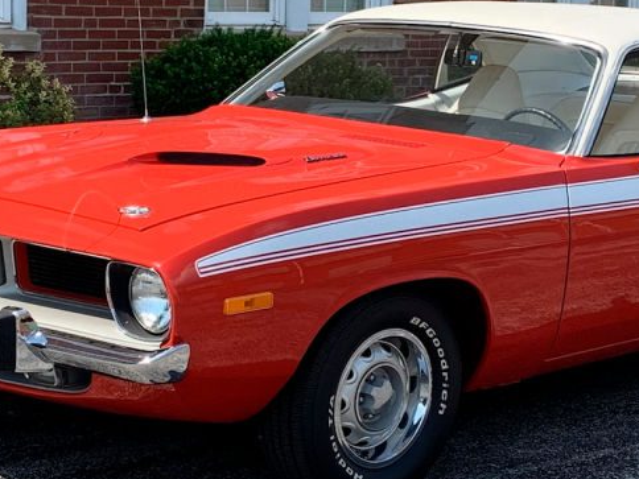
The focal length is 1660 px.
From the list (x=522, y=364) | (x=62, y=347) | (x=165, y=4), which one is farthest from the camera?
(x=165, y=4)

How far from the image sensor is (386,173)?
5.27 meters

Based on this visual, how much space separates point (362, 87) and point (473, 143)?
0.87m

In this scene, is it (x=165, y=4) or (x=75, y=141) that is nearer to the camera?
(x=75, y=141)

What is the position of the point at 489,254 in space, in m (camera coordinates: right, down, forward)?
(0.54, 0.05, 5.25)

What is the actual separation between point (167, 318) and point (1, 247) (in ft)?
2.29

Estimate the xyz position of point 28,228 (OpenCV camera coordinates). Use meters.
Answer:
(-0.83, -0.03, 4.77)

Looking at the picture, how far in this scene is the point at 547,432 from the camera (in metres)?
6.04

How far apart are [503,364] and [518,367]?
11cm

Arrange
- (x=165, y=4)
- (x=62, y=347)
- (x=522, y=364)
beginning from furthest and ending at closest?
(x=165, y=4), (x=522, y=364), (x=62, y=347)

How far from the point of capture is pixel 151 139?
5.89 m

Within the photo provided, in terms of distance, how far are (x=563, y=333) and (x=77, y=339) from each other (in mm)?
1799

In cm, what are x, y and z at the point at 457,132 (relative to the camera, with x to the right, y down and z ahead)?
(50, -39, 597)

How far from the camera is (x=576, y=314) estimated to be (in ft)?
18.4

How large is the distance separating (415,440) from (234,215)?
1.01 metres

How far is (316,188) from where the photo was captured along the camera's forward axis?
5010 mm

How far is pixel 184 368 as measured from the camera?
4.51m

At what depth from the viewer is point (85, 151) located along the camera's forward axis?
18.4 ft

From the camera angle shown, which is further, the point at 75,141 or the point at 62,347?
the point at 75,141

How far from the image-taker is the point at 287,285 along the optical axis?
4676 millimetres

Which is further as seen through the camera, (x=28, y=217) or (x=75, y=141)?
(x=75, y=141)

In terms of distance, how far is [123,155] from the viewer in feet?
18.1

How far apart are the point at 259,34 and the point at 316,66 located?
18.4 ft
